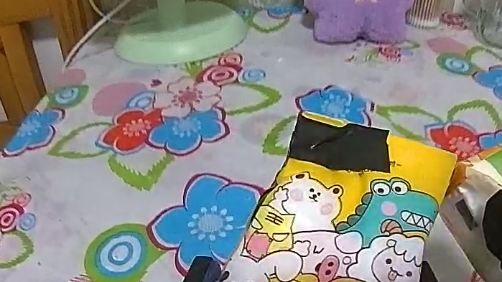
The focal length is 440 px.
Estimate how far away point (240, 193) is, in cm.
32.6
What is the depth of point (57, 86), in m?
0.447
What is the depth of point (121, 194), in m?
0.318
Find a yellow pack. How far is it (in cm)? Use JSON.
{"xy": [339, 269], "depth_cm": 10.4}
